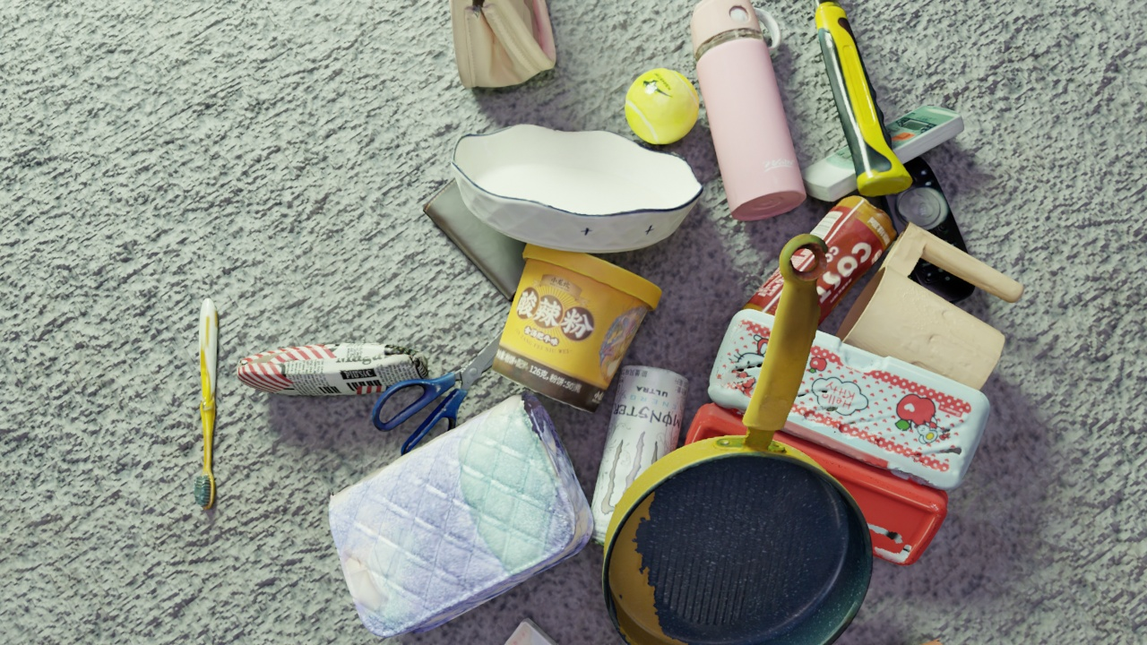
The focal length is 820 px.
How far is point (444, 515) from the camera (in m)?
0.616
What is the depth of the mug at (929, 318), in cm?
65.9
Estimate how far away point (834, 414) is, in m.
0.606
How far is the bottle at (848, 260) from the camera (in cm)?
68.8
